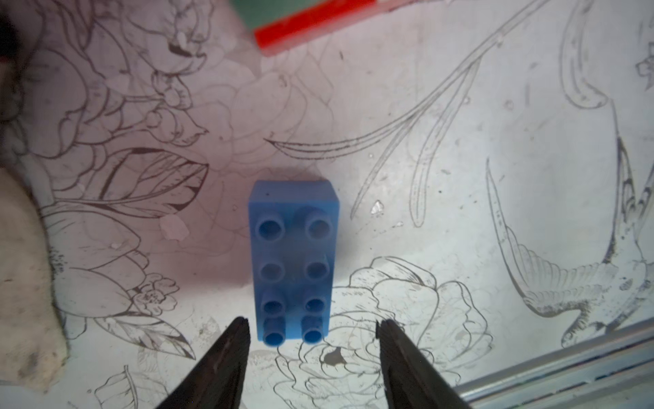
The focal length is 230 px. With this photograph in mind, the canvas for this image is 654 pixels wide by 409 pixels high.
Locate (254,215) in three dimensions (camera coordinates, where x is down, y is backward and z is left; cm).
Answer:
(0.5, -7.6, 2.1)

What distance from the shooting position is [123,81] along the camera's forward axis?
0.077 m

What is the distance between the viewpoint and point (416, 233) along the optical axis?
4.43 inches

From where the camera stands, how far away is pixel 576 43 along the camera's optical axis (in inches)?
3.39

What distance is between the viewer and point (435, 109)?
9.0 cm

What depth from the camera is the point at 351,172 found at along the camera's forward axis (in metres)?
0.097

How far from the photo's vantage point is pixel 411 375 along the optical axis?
0.066 m

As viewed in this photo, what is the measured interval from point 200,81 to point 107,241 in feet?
0.252

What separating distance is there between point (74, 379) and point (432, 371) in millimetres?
186

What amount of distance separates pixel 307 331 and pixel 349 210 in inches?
2.00

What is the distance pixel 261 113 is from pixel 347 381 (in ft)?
0.543

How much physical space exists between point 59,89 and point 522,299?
238 mm

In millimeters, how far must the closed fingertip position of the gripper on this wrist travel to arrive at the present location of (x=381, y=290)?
46

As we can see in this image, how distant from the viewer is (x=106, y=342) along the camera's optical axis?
12.0 cm

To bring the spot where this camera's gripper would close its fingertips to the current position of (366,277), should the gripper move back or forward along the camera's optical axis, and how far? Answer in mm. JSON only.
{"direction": "forward", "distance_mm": 25}

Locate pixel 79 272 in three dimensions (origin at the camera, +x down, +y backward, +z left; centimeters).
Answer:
(3.0, -10.3, 10.6)

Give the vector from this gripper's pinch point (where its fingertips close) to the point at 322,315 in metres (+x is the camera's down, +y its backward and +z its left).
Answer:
(-0.005, -0.001, -0.002)

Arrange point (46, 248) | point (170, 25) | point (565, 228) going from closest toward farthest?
point (170, 25), point (46, 248), point (565, 228)

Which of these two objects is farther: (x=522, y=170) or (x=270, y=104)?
(x=522, y=170)

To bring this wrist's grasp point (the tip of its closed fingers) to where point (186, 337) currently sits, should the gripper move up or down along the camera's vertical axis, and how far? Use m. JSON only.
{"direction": "down", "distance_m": 0.019}

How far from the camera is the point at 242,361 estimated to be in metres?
0.085

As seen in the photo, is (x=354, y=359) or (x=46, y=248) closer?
(x=46, y=248)

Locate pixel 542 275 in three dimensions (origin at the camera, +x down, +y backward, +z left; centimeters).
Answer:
(4.1, -13.3, -13.2)

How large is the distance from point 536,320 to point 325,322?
150 mm

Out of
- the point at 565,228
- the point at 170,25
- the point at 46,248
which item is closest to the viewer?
the point at 170,25

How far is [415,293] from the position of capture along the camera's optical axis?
12.8 centimetres

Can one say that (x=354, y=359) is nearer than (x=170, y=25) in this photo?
No
